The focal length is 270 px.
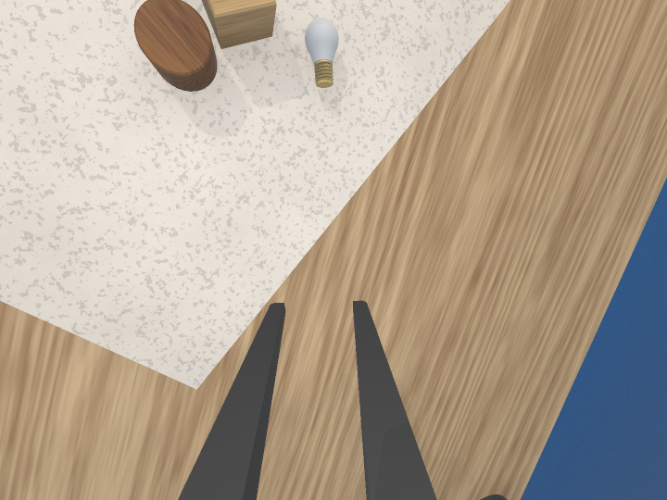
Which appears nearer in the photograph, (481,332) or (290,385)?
(290,385)

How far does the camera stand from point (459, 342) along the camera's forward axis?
0.882 ft

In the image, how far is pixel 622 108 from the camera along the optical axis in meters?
0.269

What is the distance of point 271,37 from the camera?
0.168 meters

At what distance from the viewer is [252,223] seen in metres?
0.187

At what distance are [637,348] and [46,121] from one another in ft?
9.604

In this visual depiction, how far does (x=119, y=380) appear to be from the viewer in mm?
184

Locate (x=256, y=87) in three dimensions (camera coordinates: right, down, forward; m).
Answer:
(-0.050, -0.104, 0.171)

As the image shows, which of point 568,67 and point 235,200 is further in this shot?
point 568,67

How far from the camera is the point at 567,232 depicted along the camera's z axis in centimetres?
28.2

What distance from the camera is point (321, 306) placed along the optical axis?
217mm

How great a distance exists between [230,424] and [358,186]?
16.8 cm

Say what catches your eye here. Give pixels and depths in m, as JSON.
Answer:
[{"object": "cylinder", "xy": [176, 43], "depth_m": 0.135}, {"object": "bulb", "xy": [322, 49], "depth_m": 0.161}]

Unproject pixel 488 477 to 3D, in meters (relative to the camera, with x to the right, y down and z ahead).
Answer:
(0.192, 0.281, 0.330)

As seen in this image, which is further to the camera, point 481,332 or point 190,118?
point 481,332

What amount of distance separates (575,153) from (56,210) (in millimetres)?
420

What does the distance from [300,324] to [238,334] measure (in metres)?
0.047

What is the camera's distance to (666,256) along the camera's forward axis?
171.7cm
